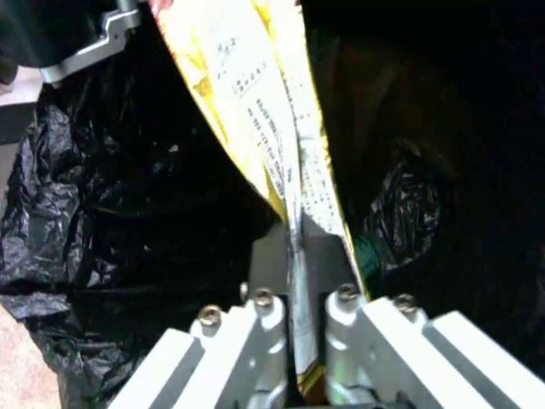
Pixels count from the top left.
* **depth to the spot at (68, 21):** 15.7 cm
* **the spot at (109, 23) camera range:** 16.7 cm
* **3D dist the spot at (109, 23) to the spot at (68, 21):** 2.0 cm
